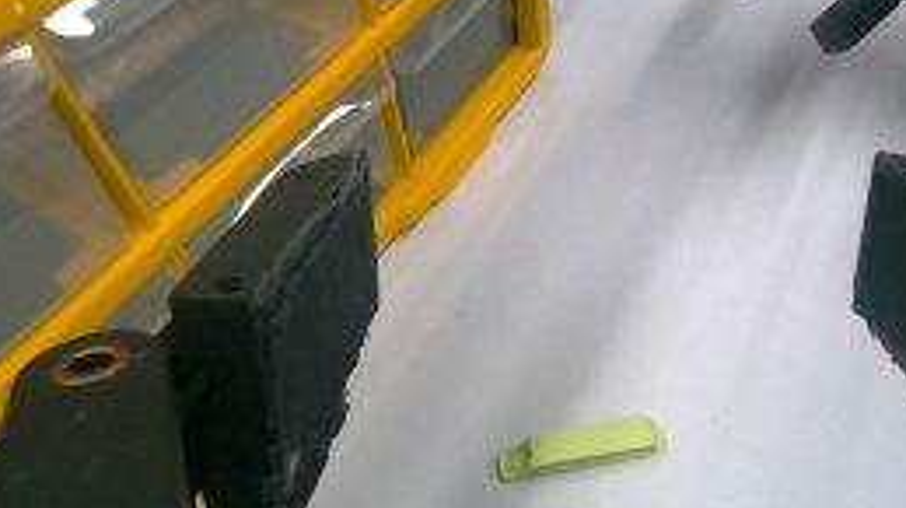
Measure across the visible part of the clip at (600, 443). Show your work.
Physical size ≈ 6.8 cm
Opposite edges: (499, 462), (661, 432)
Size in the image = √((661 − 499)² + (462 − 432)²) = 165 px
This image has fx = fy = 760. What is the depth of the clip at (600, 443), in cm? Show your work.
Depth = focal length × physical size / size in the image = 760 × 6.8 / 165 = 31.3 cm
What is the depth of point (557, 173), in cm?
42.6
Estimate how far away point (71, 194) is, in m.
0.225
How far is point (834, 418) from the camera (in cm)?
32.8
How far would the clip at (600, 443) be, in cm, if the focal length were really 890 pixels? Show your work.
Depth = focal length × physical size / size in the image = 890 × 6.8 / 165 = 36.7 cm
